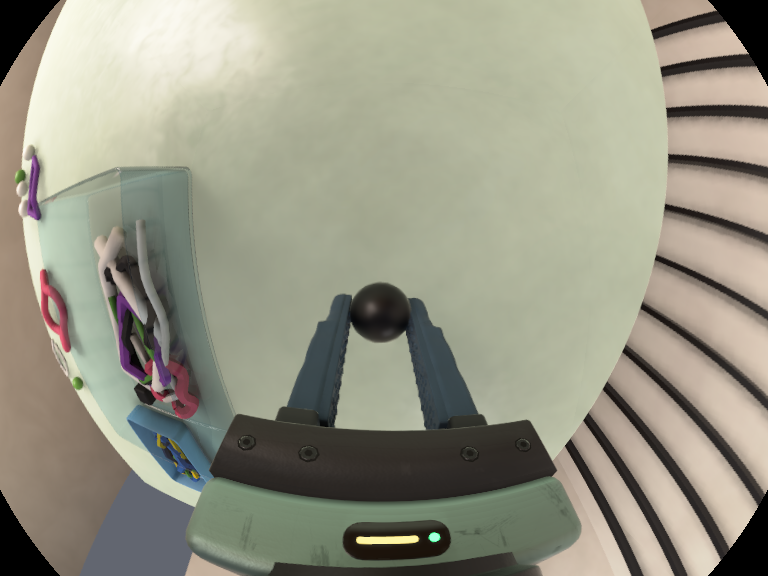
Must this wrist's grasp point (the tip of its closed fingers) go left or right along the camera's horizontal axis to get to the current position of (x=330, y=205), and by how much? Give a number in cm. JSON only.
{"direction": "left", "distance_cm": 4.2}

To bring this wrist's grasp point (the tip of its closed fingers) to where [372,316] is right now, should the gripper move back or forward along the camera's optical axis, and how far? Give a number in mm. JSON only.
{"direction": "back", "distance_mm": 34}

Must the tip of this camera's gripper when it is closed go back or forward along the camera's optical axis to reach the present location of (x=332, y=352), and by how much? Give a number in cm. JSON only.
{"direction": "back", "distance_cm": 6.4}

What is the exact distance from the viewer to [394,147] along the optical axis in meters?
0.20

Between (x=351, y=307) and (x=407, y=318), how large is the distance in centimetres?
3.2

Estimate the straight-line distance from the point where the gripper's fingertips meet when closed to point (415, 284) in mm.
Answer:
84

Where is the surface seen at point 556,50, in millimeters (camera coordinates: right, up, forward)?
(184, 254, 151)

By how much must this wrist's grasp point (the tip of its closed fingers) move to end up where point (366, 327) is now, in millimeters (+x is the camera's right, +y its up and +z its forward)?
(-6, -8, -31)

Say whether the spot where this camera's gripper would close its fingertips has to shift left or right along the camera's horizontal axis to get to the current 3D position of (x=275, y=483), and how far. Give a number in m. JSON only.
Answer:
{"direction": "left", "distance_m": 0.018}

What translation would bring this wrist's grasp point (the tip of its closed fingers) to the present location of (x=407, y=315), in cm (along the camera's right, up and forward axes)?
(1.6, -0.2, -2.6)

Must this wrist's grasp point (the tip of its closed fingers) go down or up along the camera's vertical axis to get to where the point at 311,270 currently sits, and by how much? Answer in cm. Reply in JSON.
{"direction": "up", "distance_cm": 2.9}

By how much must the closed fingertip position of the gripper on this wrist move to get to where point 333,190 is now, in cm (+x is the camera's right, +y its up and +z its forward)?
(-3.9, 9.6, 4.2)

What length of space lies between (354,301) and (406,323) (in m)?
0.03

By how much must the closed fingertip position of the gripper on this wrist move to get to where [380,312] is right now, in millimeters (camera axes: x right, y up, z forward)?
(2, 0, -34)

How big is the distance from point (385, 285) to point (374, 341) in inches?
1.25

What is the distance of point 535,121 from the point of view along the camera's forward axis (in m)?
0.19

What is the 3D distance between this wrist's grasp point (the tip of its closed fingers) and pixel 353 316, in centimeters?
2.9

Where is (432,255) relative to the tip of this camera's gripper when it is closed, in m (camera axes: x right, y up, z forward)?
(0.048, 0.042, 0.065)

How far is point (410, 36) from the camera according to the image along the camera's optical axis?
15.7 cm

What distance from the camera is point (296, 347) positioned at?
26.5 centimetres
